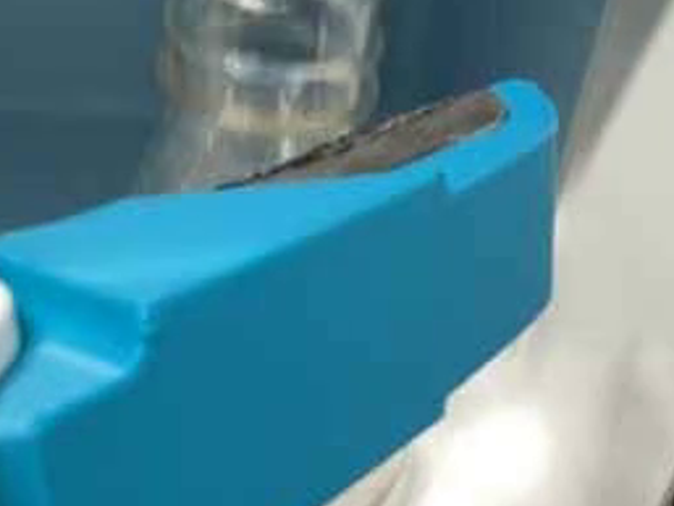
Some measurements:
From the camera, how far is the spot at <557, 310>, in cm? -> Maybe 27.3cm.
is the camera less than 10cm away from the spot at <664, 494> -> no
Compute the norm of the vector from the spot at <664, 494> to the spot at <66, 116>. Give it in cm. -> Approximately 22.1cm.
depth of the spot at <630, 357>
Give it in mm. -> Looks like 240mm.
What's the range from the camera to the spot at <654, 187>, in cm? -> The camera is 23.0cm from the spot at <654, 187>.
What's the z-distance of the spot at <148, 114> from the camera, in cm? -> Depth: 37.1cm.
